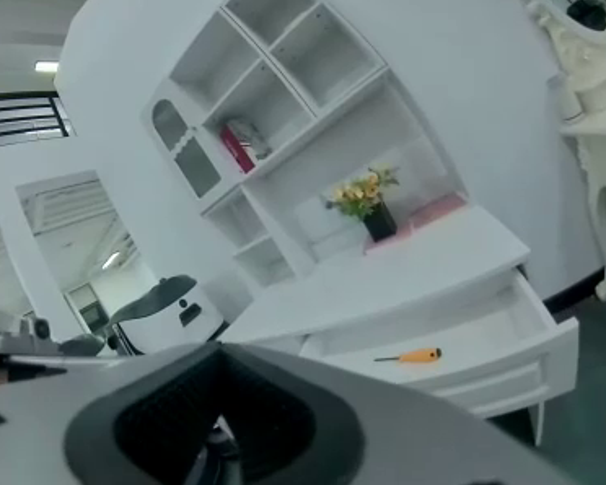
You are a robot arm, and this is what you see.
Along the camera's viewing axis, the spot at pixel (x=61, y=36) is 173 cm out.
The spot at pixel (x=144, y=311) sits 111 cm from the camera.
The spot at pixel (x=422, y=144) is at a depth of 96 cm.
